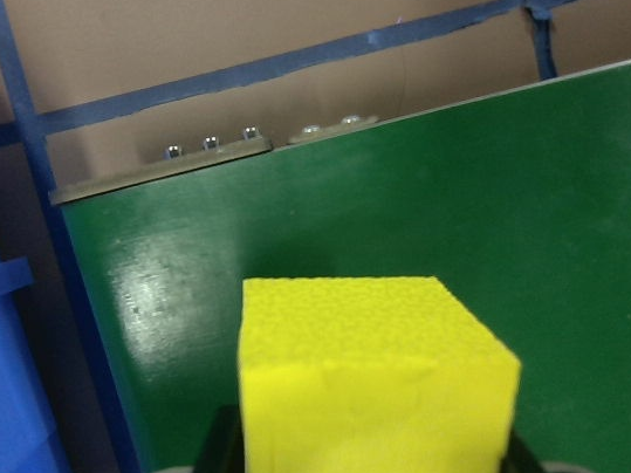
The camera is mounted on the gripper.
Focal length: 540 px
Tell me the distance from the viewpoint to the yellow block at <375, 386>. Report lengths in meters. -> 0.122 meters
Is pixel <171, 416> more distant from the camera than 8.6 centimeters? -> yes
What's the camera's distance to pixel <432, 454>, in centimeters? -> 12.7 centimeters
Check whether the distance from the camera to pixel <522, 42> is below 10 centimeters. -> no
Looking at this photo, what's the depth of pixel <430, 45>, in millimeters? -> 251 millimeters
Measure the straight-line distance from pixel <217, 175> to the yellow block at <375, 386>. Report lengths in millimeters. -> 96 millimeters
